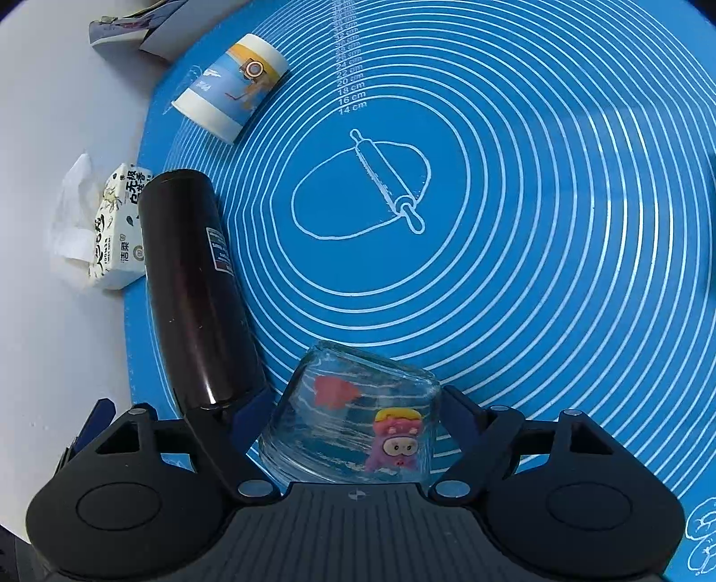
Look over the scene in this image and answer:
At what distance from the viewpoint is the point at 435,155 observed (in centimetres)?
17.4

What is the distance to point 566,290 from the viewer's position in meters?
0.14

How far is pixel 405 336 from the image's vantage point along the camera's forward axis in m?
0.18

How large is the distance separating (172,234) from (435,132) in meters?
0.18

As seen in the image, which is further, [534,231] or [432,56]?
[432,56]

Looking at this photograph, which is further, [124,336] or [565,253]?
[124,336]

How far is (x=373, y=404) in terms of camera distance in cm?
11.7

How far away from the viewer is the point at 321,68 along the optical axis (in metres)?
0.21

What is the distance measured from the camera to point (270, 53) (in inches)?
7.76

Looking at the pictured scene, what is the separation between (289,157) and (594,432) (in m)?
0.24

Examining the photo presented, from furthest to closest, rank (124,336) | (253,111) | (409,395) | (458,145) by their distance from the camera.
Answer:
(124,336) → (253,111) → (458,145) → (409,395)

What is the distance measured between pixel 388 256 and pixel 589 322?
4.55 inches

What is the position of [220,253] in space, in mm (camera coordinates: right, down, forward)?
(-96, -43, 219)

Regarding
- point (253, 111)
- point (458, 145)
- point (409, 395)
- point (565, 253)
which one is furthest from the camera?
point (253, 111)

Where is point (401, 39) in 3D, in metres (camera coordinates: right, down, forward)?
(0.032, -0.201, 0.182)

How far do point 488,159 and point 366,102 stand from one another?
9.6cm

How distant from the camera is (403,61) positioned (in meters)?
0.18

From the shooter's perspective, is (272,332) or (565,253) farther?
(272,332)

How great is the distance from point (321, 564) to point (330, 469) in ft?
0.23

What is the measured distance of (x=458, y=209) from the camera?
0.17m

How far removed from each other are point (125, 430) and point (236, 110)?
0.24 m

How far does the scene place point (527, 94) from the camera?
14.5 cm

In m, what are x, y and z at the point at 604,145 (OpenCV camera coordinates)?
(0.133, -0.091, 0.126)
